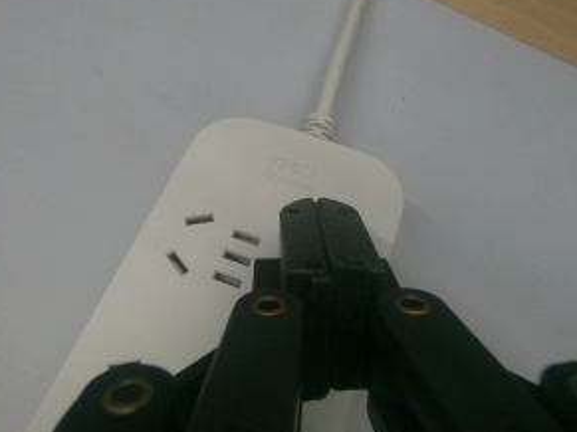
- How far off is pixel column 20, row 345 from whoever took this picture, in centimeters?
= 13.1
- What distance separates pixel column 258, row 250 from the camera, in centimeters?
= 11.6
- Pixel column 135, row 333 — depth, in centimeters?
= 10.4
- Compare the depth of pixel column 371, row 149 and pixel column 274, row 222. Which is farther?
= pixel column 371, row 149
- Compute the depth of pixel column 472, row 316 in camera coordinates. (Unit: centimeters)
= 14.4
